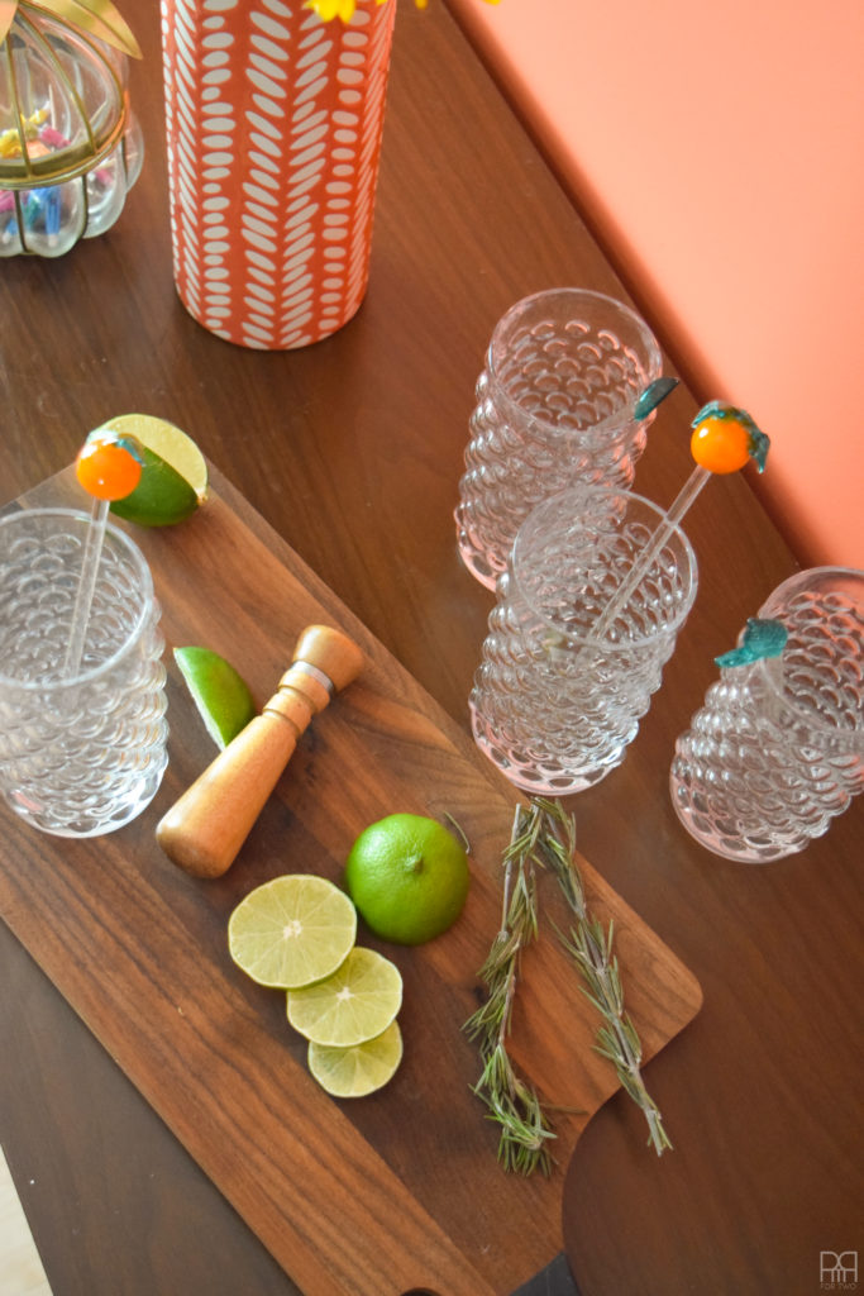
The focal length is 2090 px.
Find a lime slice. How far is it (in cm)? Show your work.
Location: (291, 930)
Edges: (229, 952), (354, 909)
Span in pixels = sqrt((354 - 229)^2 + (952 - 909)^2) = 132 px
Real span: about 5.2 cm
Depth = focal length * real span / span in pixels = 2090 * 5.2 / 132 = 82.3 cm
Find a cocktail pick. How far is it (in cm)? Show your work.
Location: (105, 485)
Edges: (68, 677), (113, 436)
Span in pixels = sqrt((113 - 68)^2 + (677 - 436)^2) = 245 px
Real span: about 8.5 cm
Depth = focal length * real span / span in pixels = 2090 * 8.5 / 245 = 72.5 cm
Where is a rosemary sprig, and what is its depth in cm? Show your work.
Location: (497, 1013)
Edges: (510, 1168), (519, 808)
Span in pixels = sqrt((519 - 510)^2 + (1168 - 808)^2) = 360 px
Real span: about 14.2 cm
Depth = focal length * real span / span in pixels = 2090 * 14.2 / 360 = 82.4 cm
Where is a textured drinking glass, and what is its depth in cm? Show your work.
Location: (558, 647)
Edges: (528, 790), (626, 491)
Span in pixels = sqrt((626 - 528)^2 + (790 - 491)^2) = 315 px
Real span: about 13.0 cm
Depth = focal length * real span / span in pixels = 2090 * 13.0 / 315 = 86.3 cm
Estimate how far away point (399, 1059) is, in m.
0.82
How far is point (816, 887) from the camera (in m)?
0.91
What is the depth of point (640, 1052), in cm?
84.2
